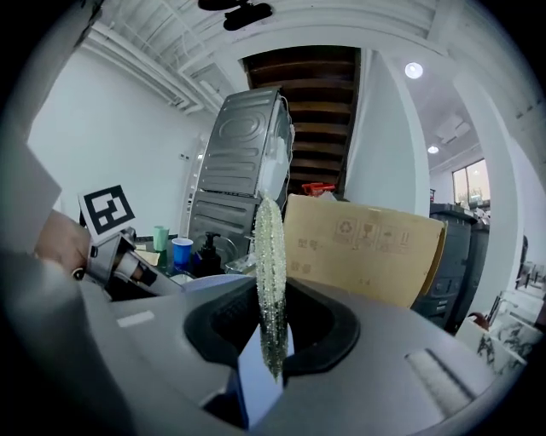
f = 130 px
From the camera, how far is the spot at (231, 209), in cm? 72.8 centimeters.
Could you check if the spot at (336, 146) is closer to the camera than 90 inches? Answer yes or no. Yes.
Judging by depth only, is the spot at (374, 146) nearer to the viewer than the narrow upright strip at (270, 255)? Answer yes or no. No.
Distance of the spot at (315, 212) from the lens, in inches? 13.2 inches.
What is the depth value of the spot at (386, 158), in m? 0.698 meters.
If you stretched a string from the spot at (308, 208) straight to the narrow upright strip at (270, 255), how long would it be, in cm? 27.8 centimeters.
